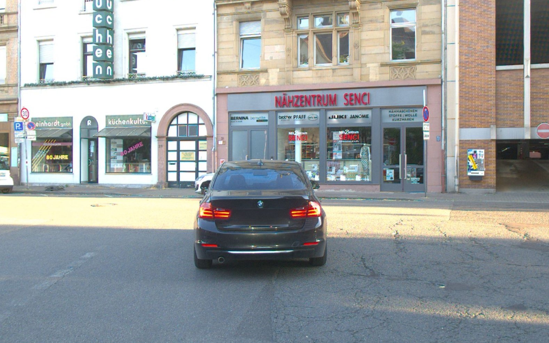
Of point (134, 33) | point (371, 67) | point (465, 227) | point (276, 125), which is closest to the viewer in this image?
point (465, 227)

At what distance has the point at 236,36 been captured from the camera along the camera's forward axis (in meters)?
26.7

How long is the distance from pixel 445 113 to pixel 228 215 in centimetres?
1841

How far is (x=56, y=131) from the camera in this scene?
98.4 feet

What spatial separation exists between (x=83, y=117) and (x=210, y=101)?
289 inches

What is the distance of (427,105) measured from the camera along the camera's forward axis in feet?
70.6

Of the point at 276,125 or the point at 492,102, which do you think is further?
the point at 276,125

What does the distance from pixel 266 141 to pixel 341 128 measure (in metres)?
4.46

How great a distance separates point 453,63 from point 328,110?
571cm

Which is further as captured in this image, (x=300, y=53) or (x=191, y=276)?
(x=300, y=53)

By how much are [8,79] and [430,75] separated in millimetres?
22736

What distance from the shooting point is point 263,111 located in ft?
86.1

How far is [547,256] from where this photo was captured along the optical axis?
812 centimetres

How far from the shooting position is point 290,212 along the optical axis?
22.2 feet

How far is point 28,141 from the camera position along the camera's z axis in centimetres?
2839

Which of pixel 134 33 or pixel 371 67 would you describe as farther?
pixel 134 33

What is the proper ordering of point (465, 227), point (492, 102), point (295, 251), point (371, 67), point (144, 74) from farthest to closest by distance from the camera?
1. point (144, 74)
2. point (371, 67)
3. point (492, 102)
4. point (465, 227)
5. point (295, 251)

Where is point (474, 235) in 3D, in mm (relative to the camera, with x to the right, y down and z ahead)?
(3638, 1120, 10094)

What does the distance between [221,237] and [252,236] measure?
0.37 m

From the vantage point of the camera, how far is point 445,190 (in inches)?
917

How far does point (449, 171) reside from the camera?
2333cm

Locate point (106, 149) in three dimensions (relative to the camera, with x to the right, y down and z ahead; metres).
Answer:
(-8.66, -1.06, 29.31)

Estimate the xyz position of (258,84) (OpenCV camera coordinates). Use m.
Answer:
(-0.76, -3.90, 26.33)
